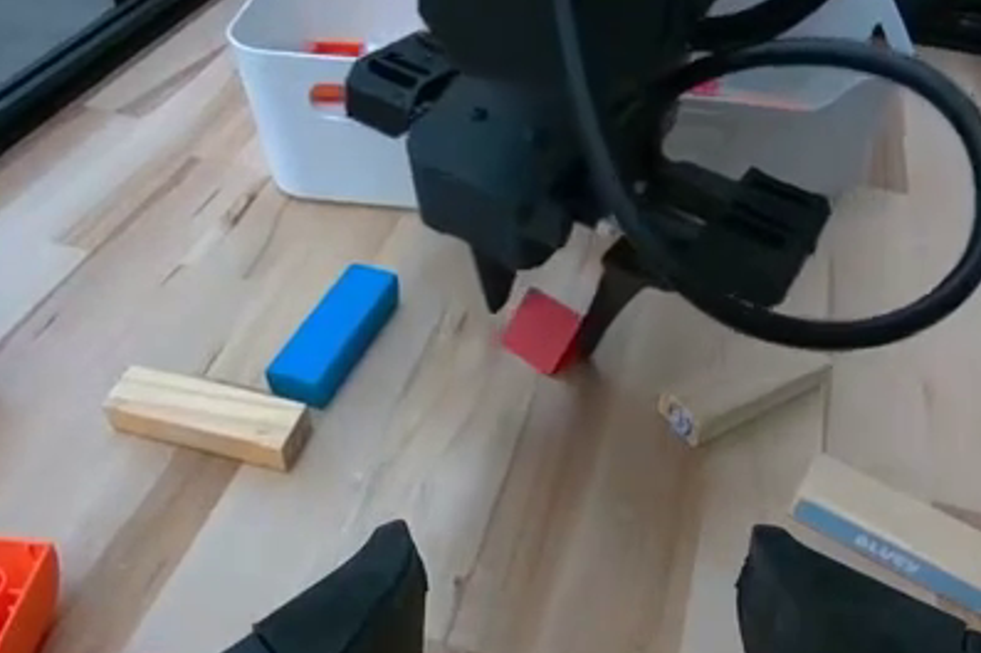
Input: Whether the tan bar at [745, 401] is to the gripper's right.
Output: Yes.
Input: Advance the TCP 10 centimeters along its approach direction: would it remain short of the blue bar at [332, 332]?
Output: Yes.
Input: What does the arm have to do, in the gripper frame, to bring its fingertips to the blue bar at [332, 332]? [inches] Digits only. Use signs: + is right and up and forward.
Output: (-3.3, -0.9, 9.3)
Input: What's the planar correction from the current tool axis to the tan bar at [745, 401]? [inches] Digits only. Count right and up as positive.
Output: (3.4, -1.8)
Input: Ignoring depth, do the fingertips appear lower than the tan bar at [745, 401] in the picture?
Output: Yes.
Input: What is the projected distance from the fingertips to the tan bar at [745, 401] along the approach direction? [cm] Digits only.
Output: 21.5
